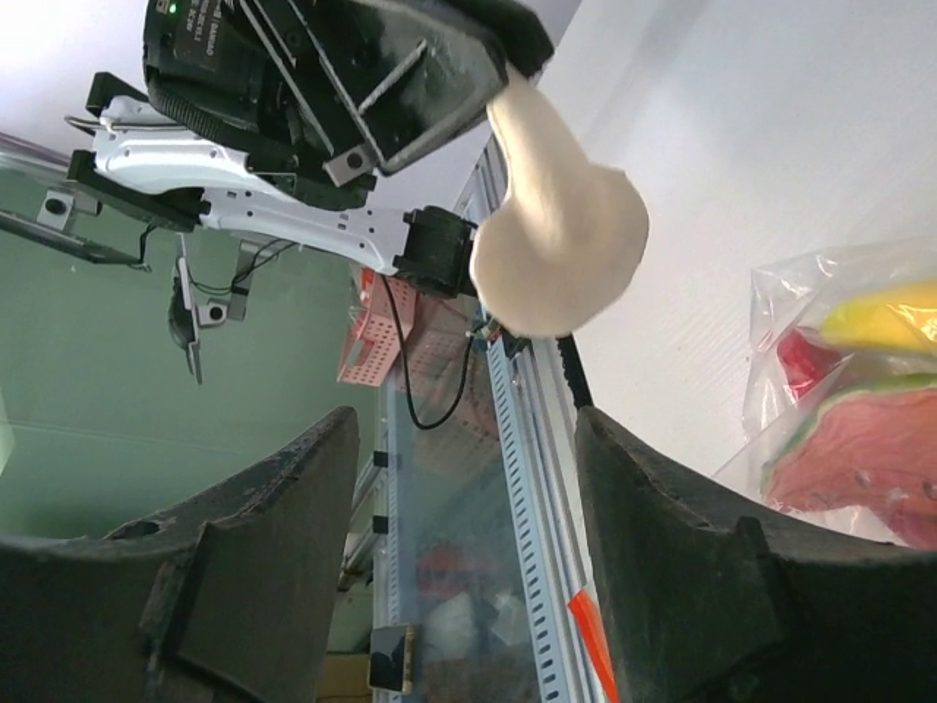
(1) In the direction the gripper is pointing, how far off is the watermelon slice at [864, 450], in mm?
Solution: 32 mm
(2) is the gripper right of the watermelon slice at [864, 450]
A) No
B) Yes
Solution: A
